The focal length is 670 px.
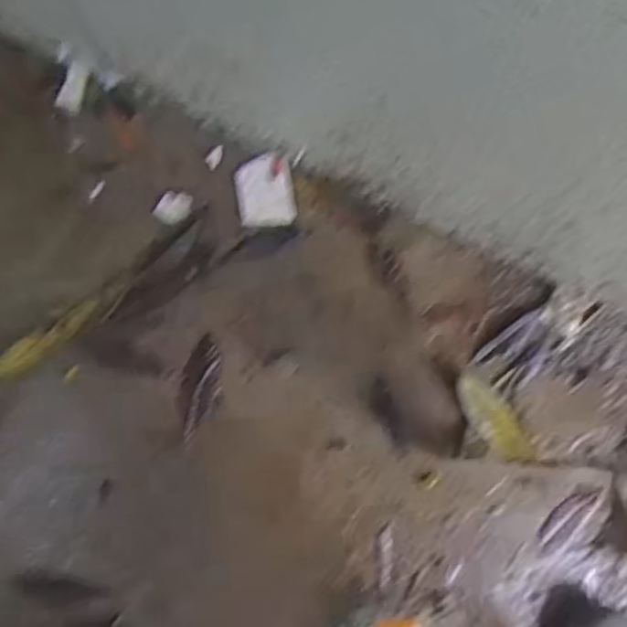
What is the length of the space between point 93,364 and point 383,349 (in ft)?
1.042

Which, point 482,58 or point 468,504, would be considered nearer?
point 482,58

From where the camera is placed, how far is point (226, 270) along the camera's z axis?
0.727 metres

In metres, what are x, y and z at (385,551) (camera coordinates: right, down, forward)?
(0.078, 0.257, 0.722)

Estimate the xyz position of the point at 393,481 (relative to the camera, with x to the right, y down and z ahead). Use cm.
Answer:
(8.7, 18.3, 72.8)

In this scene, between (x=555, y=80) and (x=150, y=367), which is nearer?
(x=555, y=80)

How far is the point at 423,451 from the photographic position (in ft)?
2.393

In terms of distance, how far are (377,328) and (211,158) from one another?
25.8 centimetres

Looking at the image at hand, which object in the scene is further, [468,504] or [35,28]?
[468,504]

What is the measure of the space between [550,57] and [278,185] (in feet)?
0.973

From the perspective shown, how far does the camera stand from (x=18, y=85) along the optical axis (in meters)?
0.771

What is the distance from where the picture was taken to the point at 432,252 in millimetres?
735

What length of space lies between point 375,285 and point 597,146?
0.258 metres

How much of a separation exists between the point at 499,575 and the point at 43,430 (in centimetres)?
53.1

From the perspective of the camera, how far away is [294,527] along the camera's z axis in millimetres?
706

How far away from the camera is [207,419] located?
71.2 cm

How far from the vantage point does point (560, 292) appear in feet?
2.448

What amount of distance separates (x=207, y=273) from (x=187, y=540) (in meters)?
0.280

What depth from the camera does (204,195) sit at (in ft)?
2.373

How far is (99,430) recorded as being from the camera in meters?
0.732

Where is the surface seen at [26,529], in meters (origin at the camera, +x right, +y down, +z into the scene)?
(-0.318, 0.240, 0.741)
